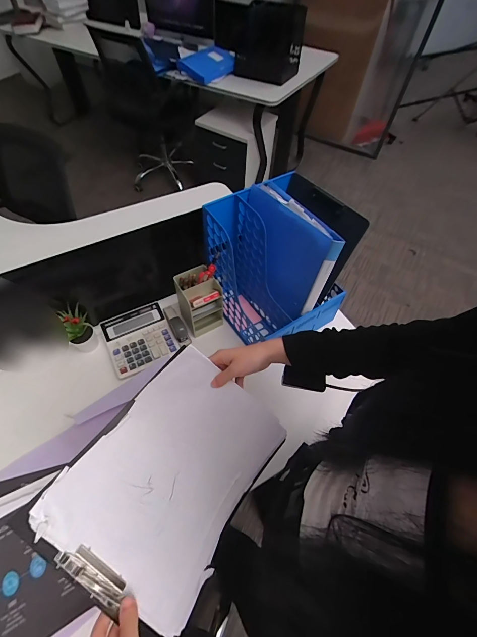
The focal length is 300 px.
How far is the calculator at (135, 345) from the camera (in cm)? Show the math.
Edges: (109, 354), (170, 327)
Real size ≈ 16.6 cm
Apparent size = √((170 − 109)² + (354 − 327)²) = 67 px
Distance = focal length × real size ÷ apparent size = 300 × 16.6 ÷ 67 = 74.3 cm
